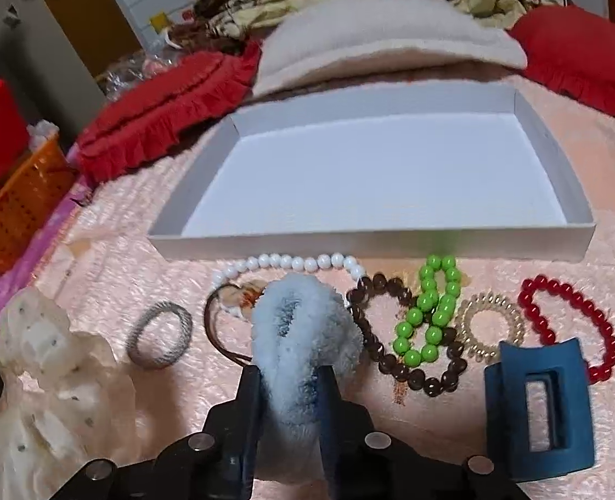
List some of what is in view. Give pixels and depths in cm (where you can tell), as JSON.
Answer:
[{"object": "gold coil tie", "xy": [491, 329]}, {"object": "empty white tray", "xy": [579, 241]}, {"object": "white bead bracelet", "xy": [294, 263]}, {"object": "orange basket", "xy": [14, 208], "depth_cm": 43.9}, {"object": "silver bangle", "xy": [162, 335]}, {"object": "cream pillow", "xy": [387, 33], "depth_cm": 36.6}]

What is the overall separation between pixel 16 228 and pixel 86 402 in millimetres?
550

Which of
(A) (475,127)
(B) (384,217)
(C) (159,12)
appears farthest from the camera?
(C) (159,12)

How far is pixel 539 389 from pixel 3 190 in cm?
72.5

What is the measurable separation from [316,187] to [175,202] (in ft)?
0.441

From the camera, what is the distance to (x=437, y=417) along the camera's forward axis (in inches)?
5.64

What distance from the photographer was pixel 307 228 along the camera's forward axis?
0.843 feet

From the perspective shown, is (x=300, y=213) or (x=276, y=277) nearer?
(x=276, y=277)

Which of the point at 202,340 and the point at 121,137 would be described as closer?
the point at 202,340

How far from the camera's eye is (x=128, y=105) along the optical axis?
0.457 metres

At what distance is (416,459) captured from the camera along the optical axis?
67 mm

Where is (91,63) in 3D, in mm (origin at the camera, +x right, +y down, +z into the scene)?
(-929, -879, 1126)

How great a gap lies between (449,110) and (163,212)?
11.94 inches

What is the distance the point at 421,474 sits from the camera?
0.062 m

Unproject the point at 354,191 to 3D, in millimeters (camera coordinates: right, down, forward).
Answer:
(38, -47, 270)

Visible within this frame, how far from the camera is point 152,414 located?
0.602 ft

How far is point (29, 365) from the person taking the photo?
113 mm

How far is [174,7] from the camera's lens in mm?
955
